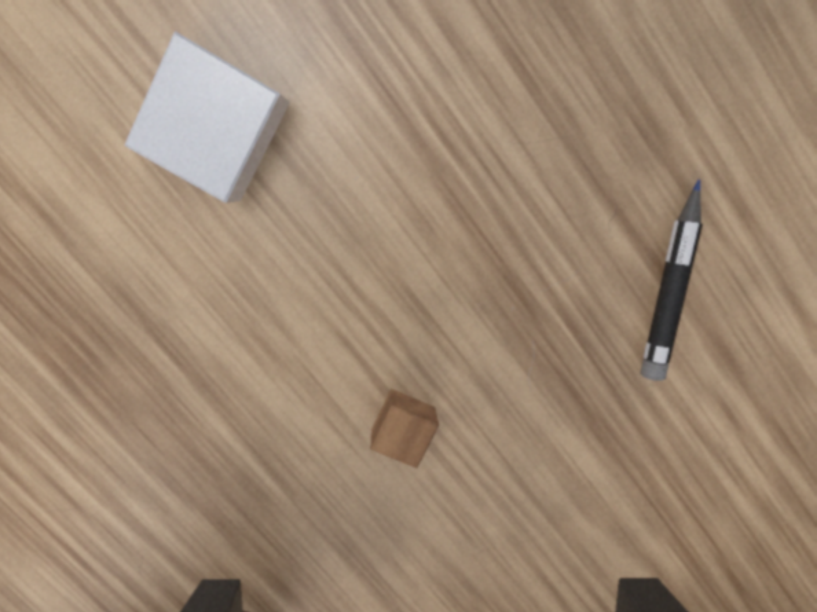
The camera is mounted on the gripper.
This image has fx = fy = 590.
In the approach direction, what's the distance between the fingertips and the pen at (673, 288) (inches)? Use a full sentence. The remaining forward travel before the fingers are even with the pen at (673, 288) is 4.8 in.
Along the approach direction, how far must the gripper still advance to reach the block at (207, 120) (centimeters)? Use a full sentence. Along the gripper's pointing direction, the block at (207, 120) lies ahead of the fingertips by 10.8 cm.
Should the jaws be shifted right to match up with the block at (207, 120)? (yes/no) no
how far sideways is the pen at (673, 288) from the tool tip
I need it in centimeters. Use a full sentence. Relative to the jaws, the side-to-side position of the pen at (673, 288) is 11.0 cm to the right.
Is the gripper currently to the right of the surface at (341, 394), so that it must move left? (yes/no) yes
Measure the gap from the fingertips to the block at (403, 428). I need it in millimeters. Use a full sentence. The straight-line distance between the gripper tips and the block at (403, 428) is 112 mm.
